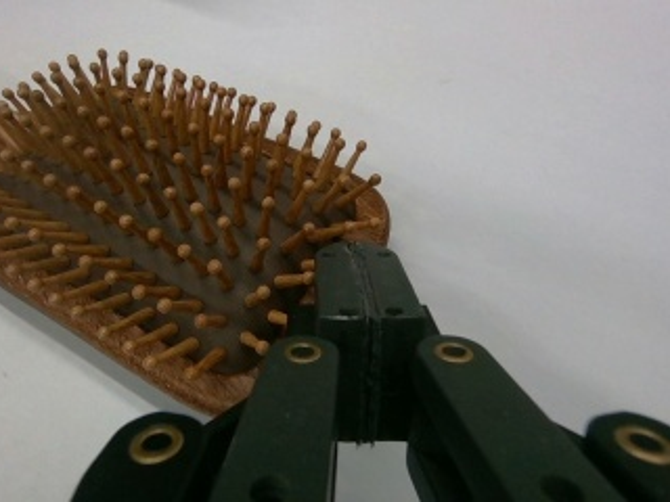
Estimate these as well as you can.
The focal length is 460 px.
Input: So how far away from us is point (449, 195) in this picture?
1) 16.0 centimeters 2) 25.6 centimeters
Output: 1)
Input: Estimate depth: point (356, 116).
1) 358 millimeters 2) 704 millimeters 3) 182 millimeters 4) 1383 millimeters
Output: 3)
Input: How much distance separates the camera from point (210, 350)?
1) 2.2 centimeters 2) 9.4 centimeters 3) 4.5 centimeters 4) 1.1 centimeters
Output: 2)
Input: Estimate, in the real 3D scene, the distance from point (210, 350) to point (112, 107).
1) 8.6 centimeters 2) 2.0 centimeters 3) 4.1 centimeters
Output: 1)
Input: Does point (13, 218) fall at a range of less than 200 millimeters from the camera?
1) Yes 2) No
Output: 1)
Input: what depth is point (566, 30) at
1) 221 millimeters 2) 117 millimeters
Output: 1)
